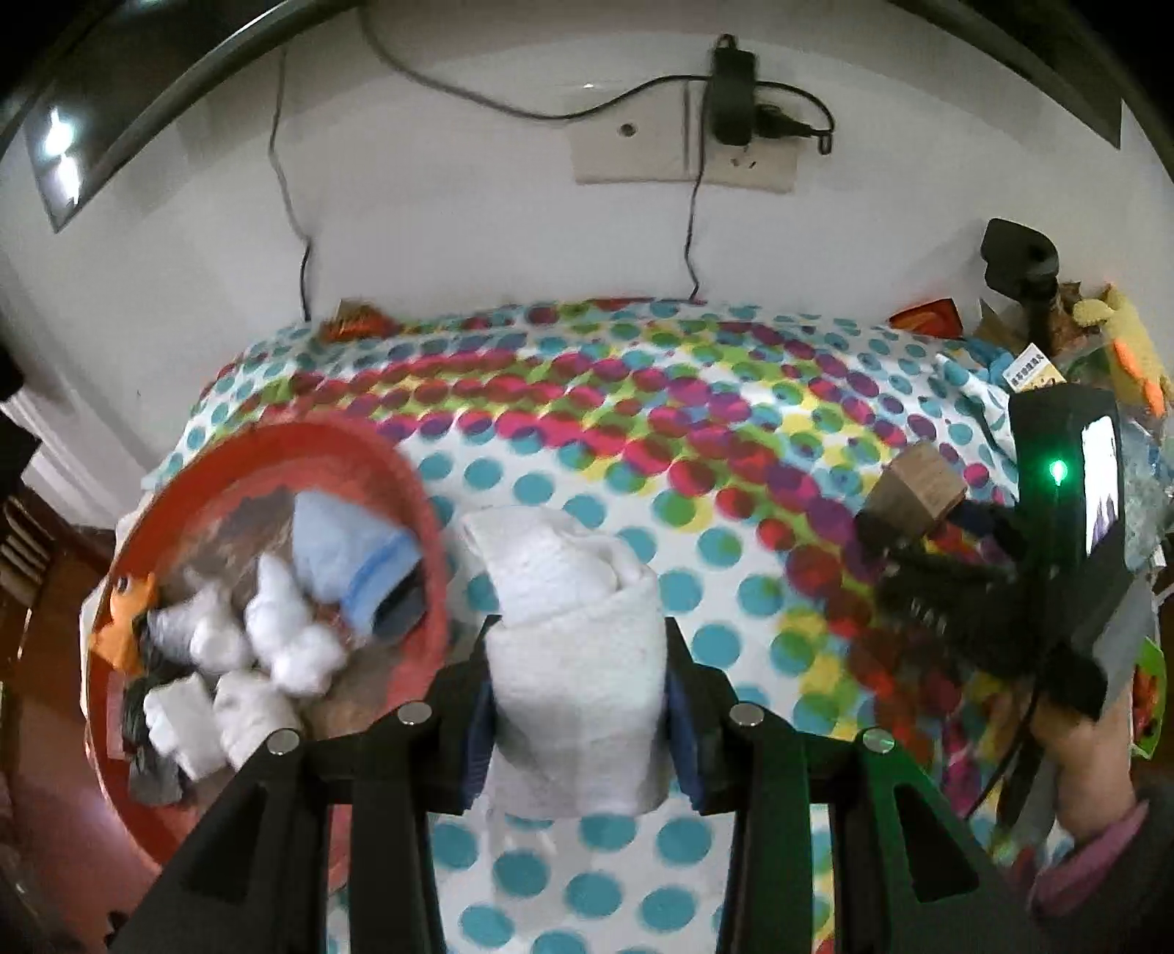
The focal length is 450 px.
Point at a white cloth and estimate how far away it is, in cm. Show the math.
Location: (577, 650)
Edge pixels: (490, 668), (666, 651)
Size in the image = √((666 - 490)² + (668 - 651)²) = 177 px
Actual size ≈ 3.7 cm
Depth = focal length · actual size / size in the image = 450 · 3.7 / 177 = 9.4 cm
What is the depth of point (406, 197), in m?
0.283
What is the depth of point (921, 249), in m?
0.265
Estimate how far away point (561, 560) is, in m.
0.093
